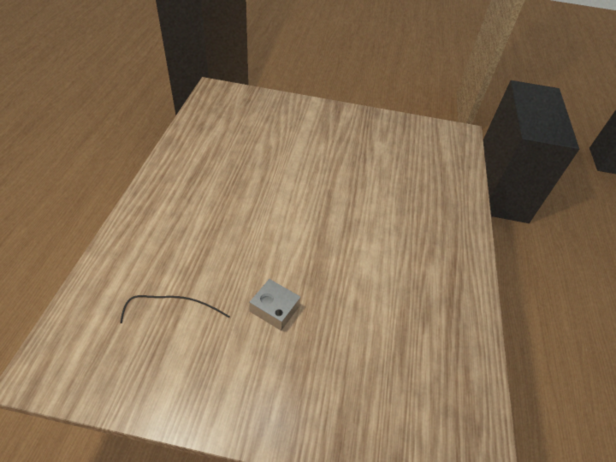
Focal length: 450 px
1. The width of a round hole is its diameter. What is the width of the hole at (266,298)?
3.4 centimetres
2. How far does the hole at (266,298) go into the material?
1.4 centimetres
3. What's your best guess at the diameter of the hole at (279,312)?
2.0 centimetres
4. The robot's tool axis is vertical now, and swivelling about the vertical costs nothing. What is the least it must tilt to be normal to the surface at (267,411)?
0 degrees
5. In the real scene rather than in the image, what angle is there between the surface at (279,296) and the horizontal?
0 degrees
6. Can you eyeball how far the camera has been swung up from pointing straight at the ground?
41 degrees
